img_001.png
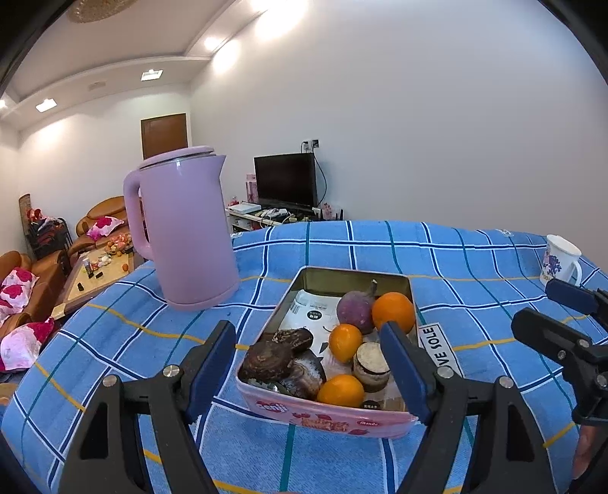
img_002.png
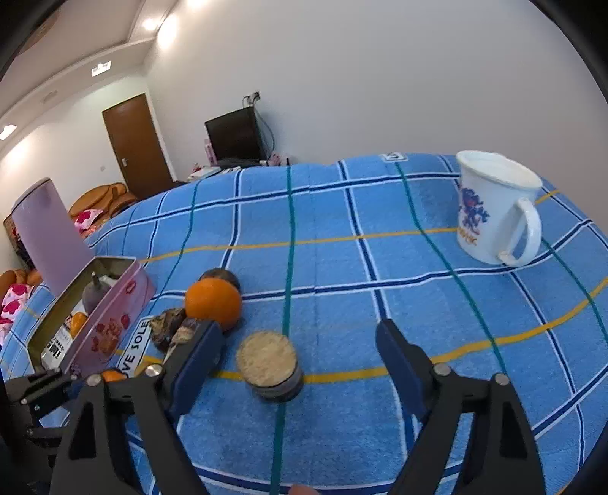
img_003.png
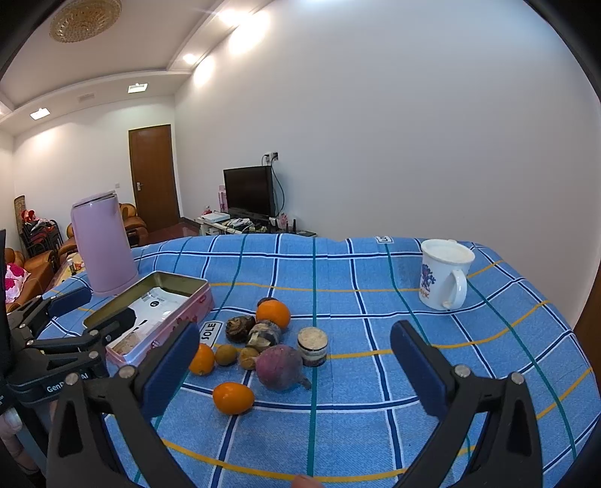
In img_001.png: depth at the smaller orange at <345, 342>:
8.5 inches
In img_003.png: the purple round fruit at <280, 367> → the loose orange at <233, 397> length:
2.2 inches
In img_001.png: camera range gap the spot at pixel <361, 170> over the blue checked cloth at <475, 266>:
46.9 inches
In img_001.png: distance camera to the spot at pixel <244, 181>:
105.6 inches
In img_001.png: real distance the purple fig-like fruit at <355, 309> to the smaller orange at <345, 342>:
1.6 inches
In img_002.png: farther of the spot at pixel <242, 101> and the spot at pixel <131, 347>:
the spot at pixel <242, 101>
